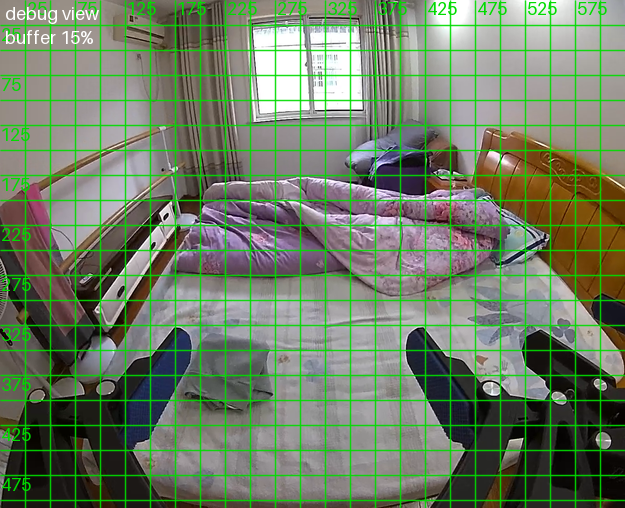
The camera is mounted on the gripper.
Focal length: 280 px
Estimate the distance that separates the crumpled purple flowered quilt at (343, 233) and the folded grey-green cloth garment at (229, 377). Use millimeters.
Approx. 750 millimeters
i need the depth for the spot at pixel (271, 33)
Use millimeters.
Approx. 2555 millimeters
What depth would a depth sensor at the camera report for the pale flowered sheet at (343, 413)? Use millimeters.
Approx. 647 millimeters
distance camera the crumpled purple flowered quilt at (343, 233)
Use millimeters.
Approx. 1186 millimeters
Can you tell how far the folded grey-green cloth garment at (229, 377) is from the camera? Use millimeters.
Approx. 685 millimeters
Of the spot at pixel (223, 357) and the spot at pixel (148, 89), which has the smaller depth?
The spot at pixel (223, 357)
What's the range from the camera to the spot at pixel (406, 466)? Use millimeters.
Approx. 499 millimeters
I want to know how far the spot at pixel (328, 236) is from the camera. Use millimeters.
Approx. 1193 millimeters
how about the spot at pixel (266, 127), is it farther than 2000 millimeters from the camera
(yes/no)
Yes
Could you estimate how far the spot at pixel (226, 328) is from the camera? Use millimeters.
Approx. 914 millimeters
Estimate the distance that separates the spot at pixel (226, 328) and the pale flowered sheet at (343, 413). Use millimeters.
Approx. 497 millimeters
